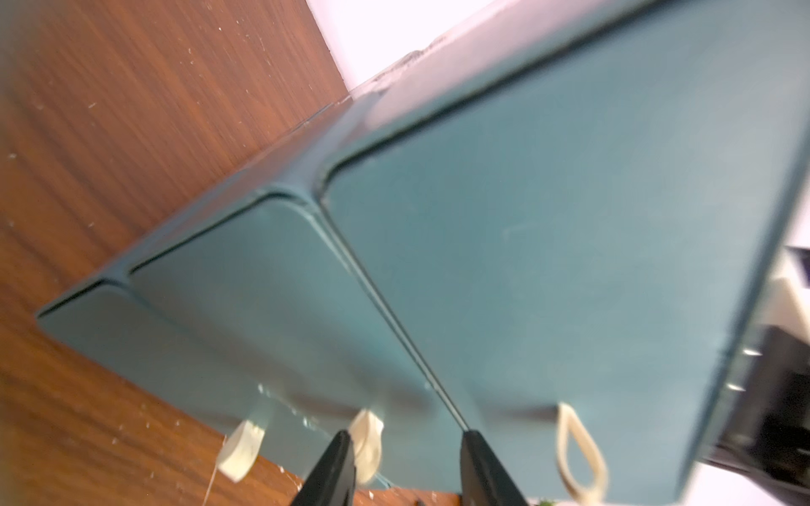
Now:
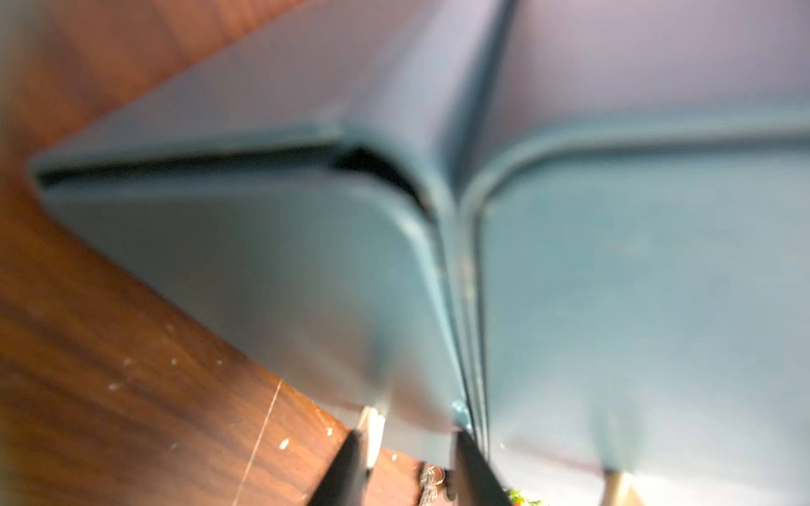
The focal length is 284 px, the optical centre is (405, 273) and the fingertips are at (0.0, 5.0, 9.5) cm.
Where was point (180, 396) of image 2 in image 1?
[155, 445]
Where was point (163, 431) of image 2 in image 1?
[146, 466]
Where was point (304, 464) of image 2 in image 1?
[260, 494]
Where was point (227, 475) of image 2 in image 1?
[191, 496]
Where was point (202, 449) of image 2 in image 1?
[171, 478]
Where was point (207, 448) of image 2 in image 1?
[175, 477]
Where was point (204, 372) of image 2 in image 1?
[167, 430]
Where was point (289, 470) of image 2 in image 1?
[245, 498]
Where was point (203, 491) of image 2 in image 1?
[174, 505]
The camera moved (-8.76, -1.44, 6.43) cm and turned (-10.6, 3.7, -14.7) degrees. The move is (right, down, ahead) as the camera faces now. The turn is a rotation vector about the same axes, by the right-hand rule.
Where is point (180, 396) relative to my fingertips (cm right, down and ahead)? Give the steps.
Match in image 1: (155, 445)
Lens distortion: small, but non-square pixels can throw off triangulation
Depth by eye: about 8.1 cm
Right of the camera: about -6.4 cm
Down from the camera: about 3.2 cm
Offset = (right, down, depth) - fingertips = (-6.4, 3.2, 8.1) - (0.0, 5.0, 9.5) = (-6.4, -1.8, -1.4) cm
Between the fingers? no
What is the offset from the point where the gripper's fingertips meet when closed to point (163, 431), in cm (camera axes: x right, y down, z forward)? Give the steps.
Match in image 1: (146, 466)
Lens distortion: small, but non-square pixels can throw off triangulation
Depth by eye: about 7.7 cm
Right of the camera: about -6.6 cm
Down from the camera: about 4.0 cm
Offset = (right, down, depth) - fingertips = (-6.6, 4.0, 7.7) - (0.0, 5.0, 9.5) = (-6.6, -1.0, -1.8) cm
Between the fingers? no
